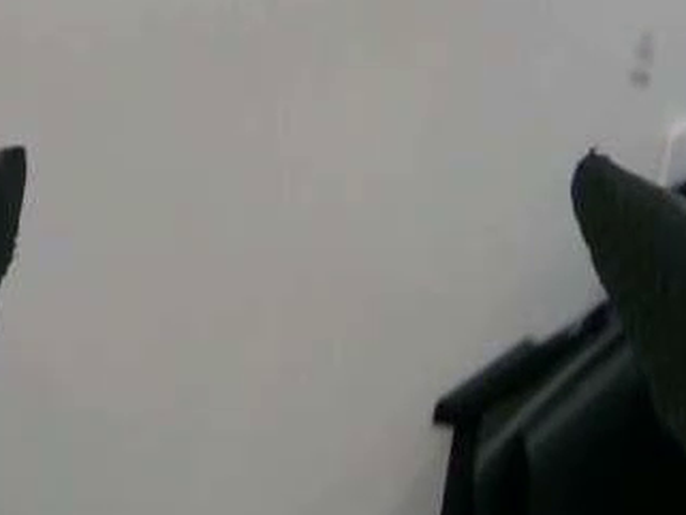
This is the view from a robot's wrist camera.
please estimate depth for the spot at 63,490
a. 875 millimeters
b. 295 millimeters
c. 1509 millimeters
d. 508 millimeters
d. 508 millimeters
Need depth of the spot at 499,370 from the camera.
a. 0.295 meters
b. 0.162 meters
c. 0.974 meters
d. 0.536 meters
d. 0.536 meters
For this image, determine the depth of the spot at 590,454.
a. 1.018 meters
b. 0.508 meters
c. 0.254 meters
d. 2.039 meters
b. 0.508 meters
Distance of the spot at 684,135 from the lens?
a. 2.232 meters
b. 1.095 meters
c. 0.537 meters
c. 0.537 meters
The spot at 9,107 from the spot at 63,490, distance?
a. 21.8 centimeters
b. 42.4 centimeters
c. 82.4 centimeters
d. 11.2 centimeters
a. 21.8 centimeters
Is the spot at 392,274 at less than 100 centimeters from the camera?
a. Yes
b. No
a. Yes
